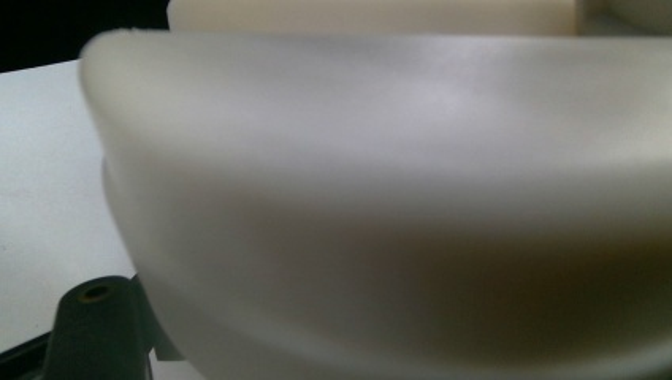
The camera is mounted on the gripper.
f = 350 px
If you measured straight from the spot at pixel (22, 255) to the spot at pixel (46, 247) with a ruler, what would you get? 0.009m
Quick one: depth of the spot at pixel (46, 247)? 0.157m
which is nearer, the spot at pixel (22, 255) or the spot at pixel (642, 268) The spot at pixel (642, 268)
camera to the spot at pixel (528, 271) distance pls 0.076m
What's the depth to the spot at pixel (544, 249)? 0.077m
Compute the depth of the spot at pixel (585, 249) in camera coordinates. 0.078m
So how far away from us is the spot at pixel (566, 263) in this picture? 0.077m
